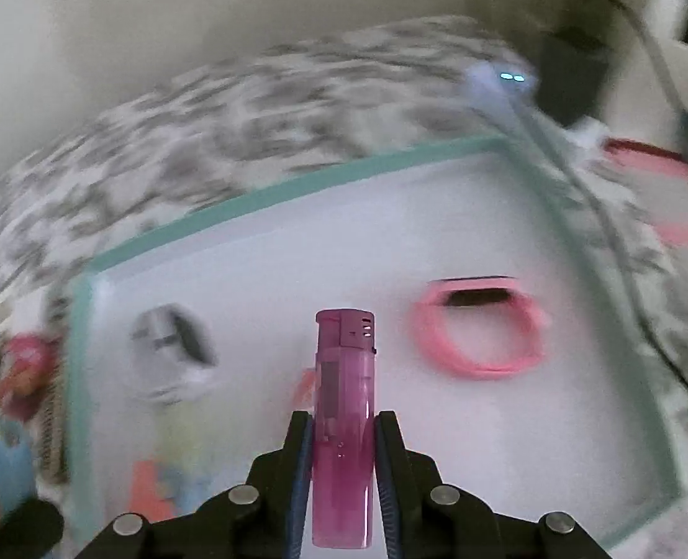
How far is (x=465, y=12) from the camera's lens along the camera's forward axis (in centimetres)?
41.3

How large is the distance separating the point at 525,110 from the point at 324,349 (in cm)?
23.3

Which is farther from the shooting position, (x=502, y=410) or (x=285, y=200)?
(x=285, y=200)

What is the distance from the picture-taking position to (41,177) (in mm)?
355

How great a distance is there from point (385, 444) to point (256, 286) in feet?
0.459

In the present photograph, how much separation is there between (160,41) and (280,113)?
0.261 meters

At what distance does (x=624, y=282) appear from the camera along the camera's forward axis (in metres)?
0.188

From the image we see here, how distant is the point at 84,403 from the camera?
176 mm

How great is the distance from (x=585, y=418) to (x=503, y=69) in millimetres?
265

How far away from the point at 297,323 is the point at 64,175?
0.355m

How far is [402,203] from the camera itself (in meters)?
0.233

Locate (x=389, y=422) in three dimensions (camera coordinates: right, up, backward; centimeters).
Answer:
(1.4, -4.3, -10.9)

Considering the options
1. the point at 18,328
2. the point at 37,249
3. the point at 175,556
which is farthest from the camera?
the point at 37,249

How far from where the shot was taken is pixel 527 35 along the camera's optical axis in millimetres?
407

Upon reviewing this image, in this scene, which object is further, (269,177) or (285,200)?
(269,177)

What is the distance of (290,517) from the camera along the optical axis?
70mm

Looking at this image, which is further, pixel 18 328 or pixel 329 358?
pixel 18 328

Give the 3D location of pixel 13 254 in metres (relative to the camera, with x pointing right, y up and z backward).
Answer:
(-0.346, 0.039, -0.290)

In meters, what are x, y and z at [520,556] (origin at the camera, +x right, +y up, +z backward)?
(0.037, -0.056, -0.057)

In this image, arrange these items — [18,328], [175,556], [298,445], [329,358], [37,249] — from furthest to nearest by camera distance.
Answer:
[37,249] → [18,328] → [329,358] → [298,445] → [175,556]

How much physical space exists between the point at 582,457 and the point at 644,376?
5.0 centimetres

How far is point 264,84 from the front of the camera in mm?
339

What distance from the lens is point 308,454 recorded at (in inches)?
3.94
